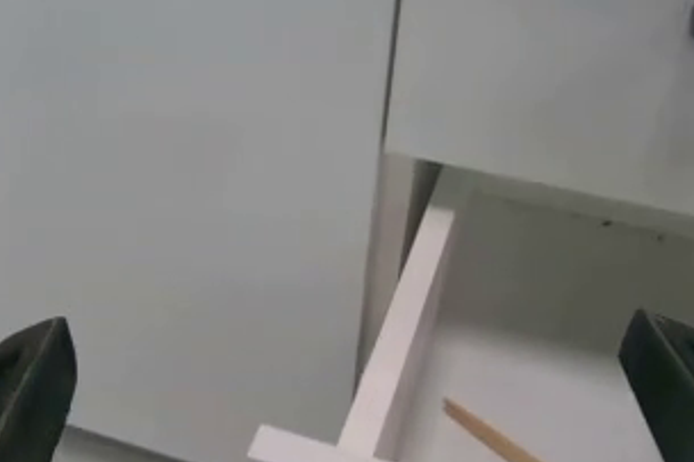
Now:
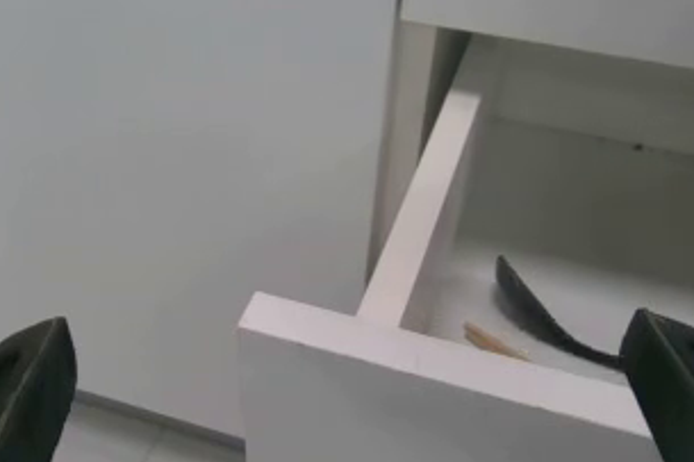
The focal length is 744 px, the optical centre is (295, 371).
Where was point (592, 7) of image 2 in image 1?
[549, 151]
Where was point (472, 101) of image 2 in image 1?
[447, 217]
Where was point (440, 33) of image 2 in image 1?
[417, 161]
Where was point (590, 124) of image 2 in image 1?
[562, 200]
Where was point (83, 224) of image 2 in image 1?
[101, 295]
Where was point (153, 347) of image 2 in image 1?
[163, 399]
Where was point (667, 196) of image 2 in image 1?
[630, 271]
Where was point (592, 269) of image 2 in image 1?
[560, 344]
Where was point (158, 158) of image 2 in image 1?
[171, 246]
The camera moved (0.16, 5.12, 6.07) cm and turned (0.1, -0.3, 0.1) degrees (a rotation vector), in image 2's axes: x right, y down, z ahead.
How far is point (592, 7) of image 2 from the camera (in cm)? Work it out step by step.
Match in image 1: (549, 151)
Lens distortion: small
Without the rotation = (549, 151) rotated by (-0.1, 0.3, -0.1) degrees = (553, 152)
Parallax in y = 152 − 7 = 145 px
Pixels from centre = 152 − 371 = -219 px
Depth = (focal length × move down − pixels from centre × move ahead) ÷ parallax = (744 × 5.12 − (-219) × 6.07) ÷ 145 = (3809.28 − (-1329.33)) ÷ 145 = 5138.61 ÷ 145 = 35.4 cm
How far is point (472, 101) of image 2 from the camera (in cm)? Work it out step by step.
Match in image 1: (447, 217)
Lens distortion: small
Without the rotation = (447, 217) rotated by (-0.1, 0.3, -0.1) degrees = (451, 218)
Parallax in y = 218 − 101 = 117 px
Pixels from centre = 218 − 371 = -153 px
Depth = (focal length × move down − pixels from centre × move ahead) ÷ parallax = (744 × 5.12 − (-153) × 6.07) ÷ 117 = (3809.28 − (-928.71)) ÷ 117 = 4737.99 ÷ 117 = 40.5 cm
